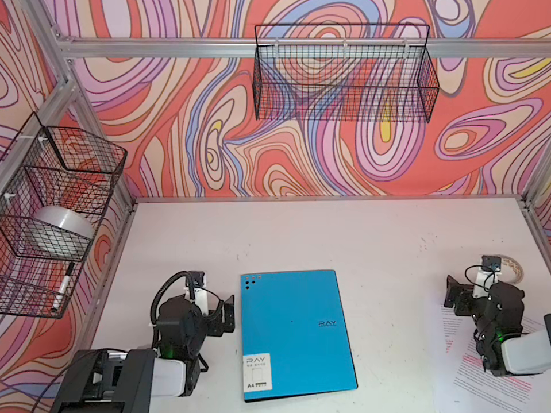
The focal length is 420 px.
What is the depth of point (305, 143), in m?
1.15
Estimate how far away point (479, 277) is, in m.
0.87
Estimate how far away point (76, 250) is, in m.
0.75
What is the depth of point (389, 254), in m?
1.12
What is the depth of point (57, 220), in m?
0.76
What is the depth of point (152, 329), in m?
0.72
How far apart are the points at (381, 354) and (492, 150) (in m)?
0.65
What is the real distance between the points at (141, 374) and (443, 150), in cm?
97.3
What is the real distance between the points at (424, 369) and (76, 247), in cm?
73.1
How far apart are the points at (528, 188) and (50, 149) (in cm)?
124.7
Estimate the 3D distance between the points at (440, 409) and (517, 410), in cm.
15.2
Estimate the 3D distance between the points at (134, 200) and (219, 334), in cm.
60.1
